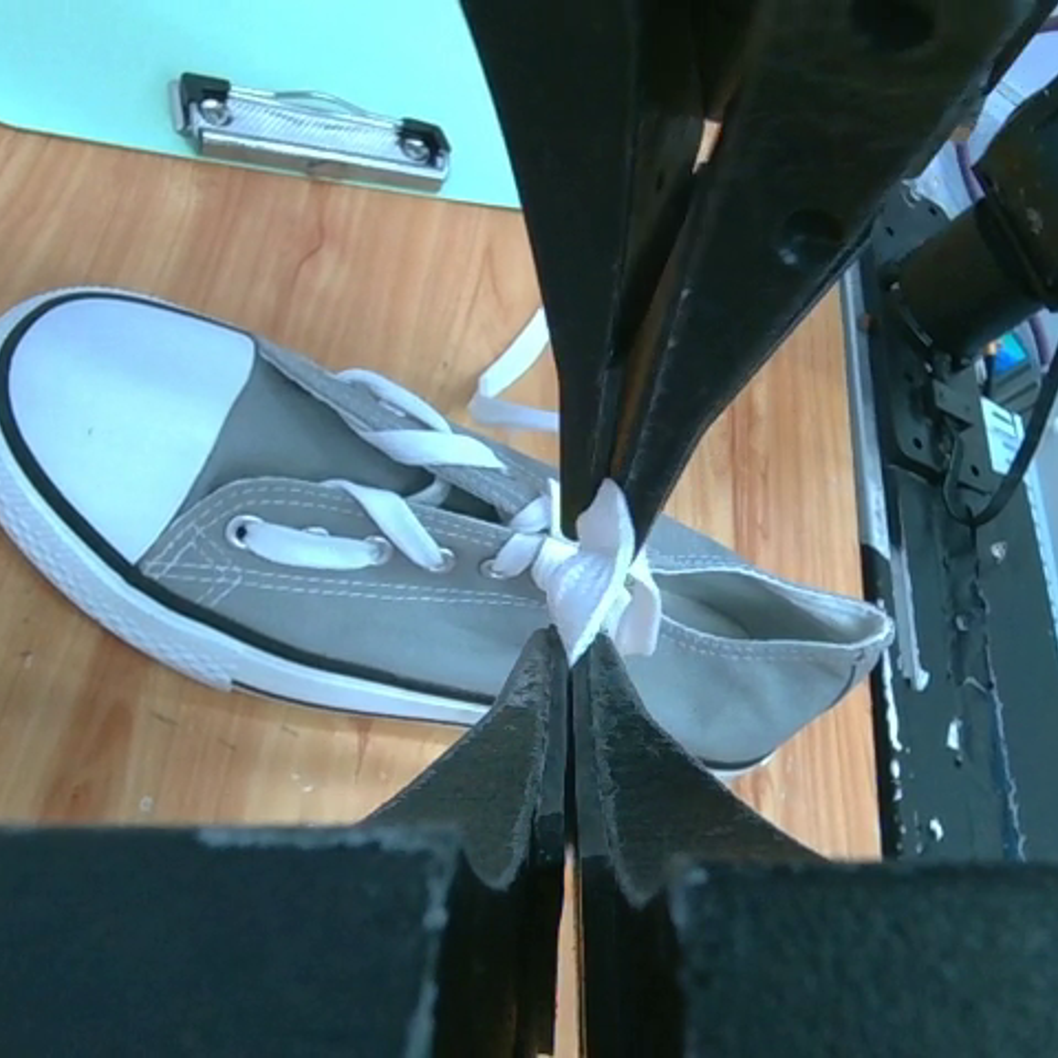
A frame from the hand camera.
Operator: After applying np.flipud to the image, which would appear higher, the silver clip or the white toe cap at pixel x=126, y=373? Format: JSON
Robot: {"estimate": "the white toe cap"}
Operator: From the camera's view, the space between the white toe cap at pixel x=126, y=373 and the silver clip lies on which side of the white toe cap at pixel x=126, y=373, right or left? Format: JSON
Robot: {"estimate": "right"}
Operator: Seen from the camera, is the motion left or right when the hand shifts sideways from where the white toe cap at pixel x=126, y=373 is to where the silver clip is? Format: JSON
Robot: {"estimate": "right"}
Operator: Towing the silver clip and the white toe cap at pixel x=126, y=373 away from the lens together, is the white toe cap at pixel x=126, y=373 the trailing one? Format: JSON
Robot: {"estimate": "yes"}
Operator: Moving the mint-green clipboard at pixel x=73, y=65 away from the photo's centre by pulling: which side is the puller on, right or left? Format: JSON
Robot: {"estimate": "left"}
